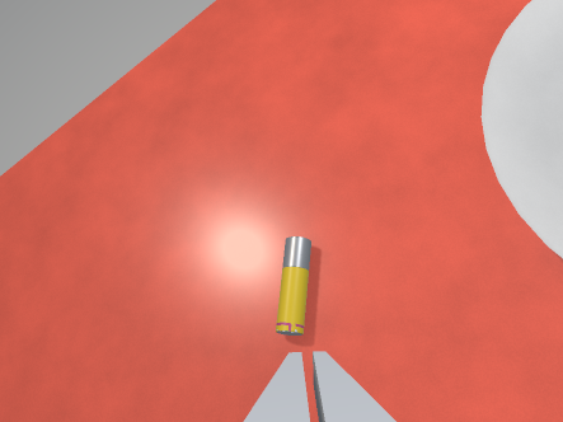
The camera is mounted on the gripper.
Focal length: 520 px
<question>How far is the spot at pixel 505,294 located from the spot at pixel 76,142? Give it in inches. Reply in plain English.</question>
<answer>Just about 11.8 in.</answer>
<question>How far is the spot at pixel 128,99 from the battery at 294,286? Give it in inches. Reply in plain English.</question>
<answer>They're about 7.9 in apart.</answer>
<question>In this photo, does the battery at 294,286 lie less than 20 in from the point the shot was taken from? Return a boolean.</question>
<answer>true</answer>
